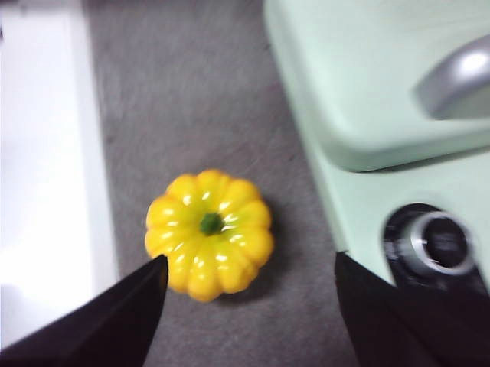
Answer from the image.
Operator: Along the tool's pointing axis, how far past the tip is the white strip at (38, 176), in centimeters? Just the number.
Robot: 14.4
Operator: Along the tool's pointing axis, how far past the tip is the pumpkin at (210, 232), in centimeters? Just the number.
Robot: 7.2
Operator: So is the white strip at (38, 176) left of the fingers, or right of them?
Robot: left
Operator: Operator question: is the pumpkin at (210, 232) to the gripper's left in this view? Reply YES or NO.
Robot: YES
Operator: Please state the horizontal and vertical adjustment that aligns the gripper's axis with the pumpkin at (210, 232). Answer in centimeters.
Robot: 2.5 to the left; 2.7 down
